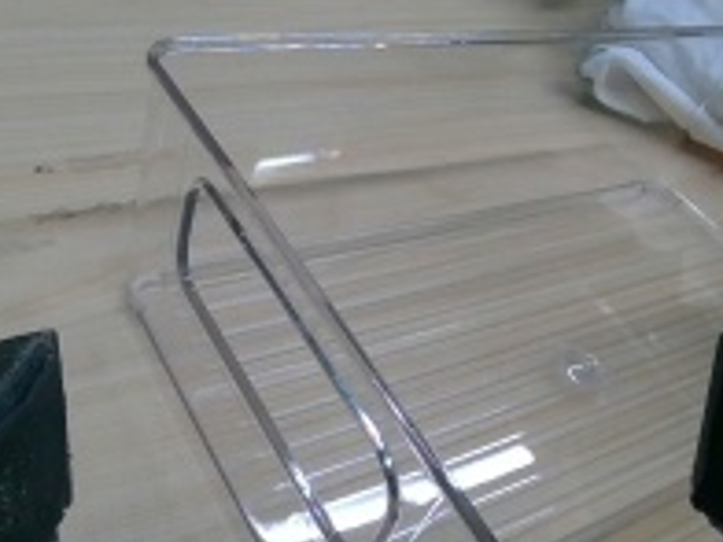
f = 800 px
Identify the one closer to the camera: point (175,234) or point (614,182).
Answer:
point (175,234)
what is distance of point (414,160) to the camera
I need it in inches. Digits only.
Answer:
13.3
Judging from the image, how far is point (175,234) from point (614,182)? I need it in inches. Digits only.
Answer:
9.4
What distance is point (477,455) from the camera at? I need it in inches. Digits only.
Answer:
9.2
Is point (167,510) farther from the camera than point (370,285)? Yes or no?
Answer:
no
